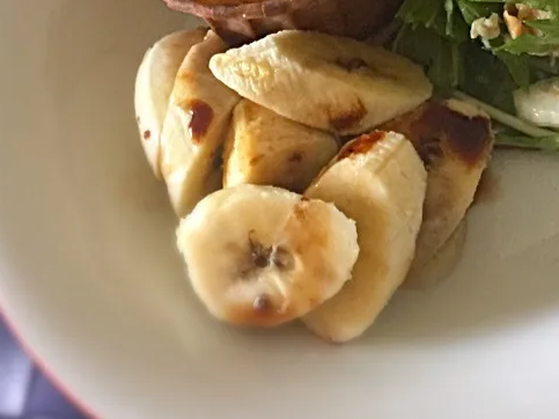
The banana slice at (324,80) length? (in inches) -> I'd put the banana slice at (324,80) at 1.8 inches.
